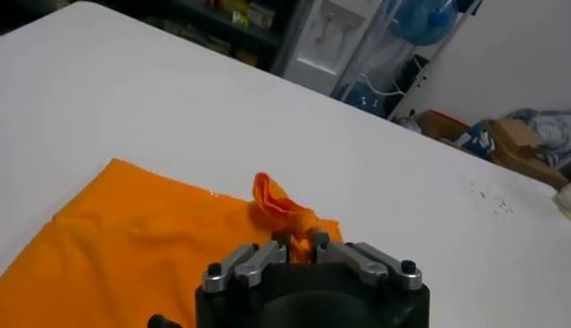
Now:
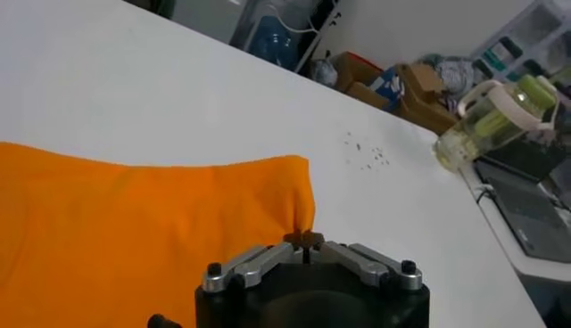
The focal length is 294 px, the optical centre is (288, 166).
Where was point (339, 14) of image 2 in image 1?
[424, 78]
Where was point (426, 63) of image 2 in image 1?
[517, 118]
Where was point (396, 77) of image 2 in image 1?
[484, 133]
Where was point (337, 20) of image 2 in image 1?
[422, 83]
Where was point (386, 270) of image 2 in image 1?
on the gripper
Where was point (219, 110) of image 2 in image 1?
[377, 162]
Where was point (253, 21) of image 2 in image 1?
[345, 87]
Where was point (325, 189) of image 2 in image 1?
[465, 228]
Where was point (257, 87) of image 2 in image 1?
[396, 145]
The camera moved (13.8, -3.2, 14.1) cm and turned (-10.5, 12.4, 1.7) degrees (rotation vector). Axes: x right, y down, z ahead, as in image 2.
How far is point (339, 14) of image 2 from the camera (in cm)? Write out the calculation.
Same point in image 1: (424, 78)
Lens distortion: small
Without the rotation = (424, 78) rotated by (10.5, -12.4, -1.7) degrees = (356, 21)
Parallax in x = 356 − 339 = 17 px
Pixels from centre = 356 − 288 = 68 px
Depth = (focal length × move right − pixels from centre × move ahead) ÷ parallax = (294 × 13.8 − 68 × 14.1) ÷ 17 = (4057.2 − 958.8) ÷ 17 = 3098.4 ÷ 17 = 182.3 cm
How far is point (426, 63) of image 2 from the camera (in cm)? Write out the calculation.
Same point in image 1: (517, 118)
Lens distortion: small
Without the rotation = (517, 118) rotated by (10.5, -12.4, -1.7) degrees = (434, 65)
Parallax in x = 434 − 426 = 8 px, too small to triangulate
Depth by eye ≈ 218.7 cm
